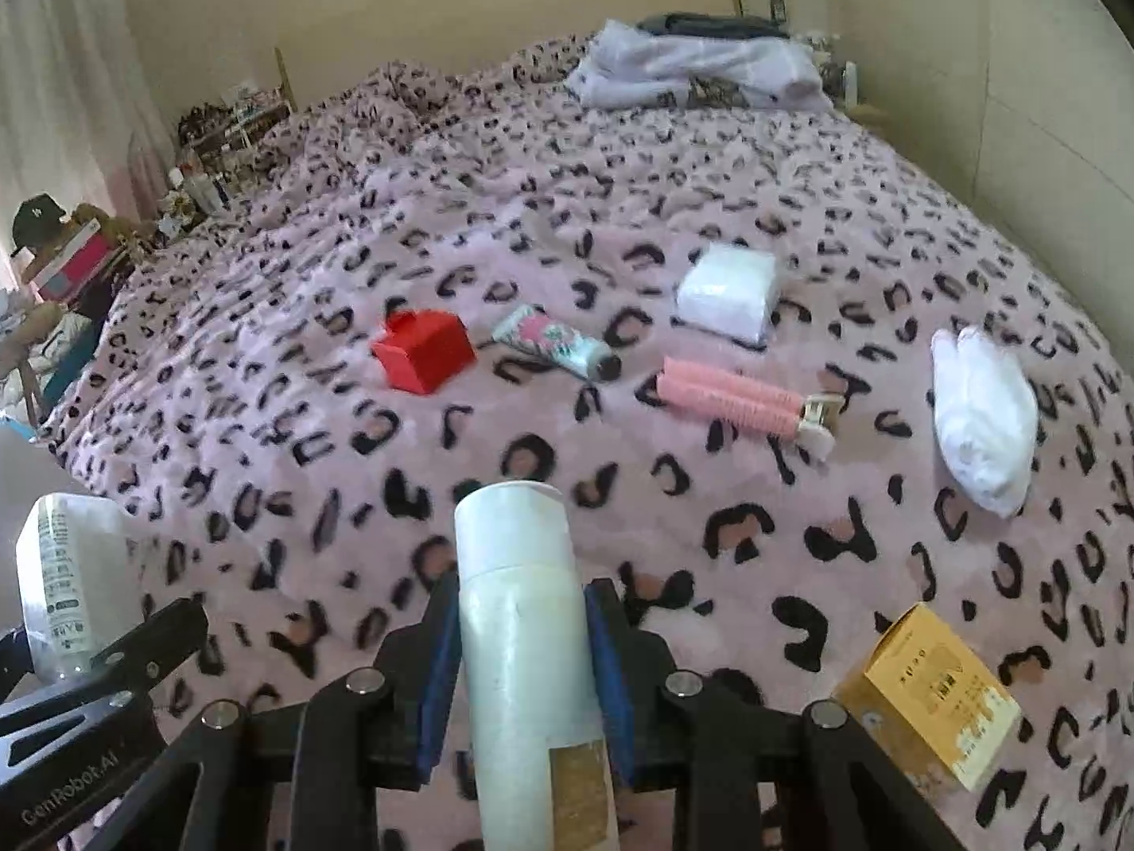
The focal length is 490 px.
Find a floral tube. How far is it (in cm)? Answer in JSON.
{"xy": [557, 343], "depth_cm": 31.7}
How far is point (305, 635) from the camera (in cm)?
25.2
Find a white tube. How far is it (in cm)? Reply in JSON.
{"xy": [533, 666], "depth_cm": 9.5}
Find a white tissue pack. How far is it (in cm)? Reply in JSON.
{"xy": [728, 292], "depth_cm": 27.4}
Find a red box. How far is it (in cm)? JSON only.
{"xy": [425, 351], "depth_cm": 31.5}
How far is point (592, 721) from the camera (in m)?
0.09
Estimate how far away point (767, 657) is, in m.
0.19
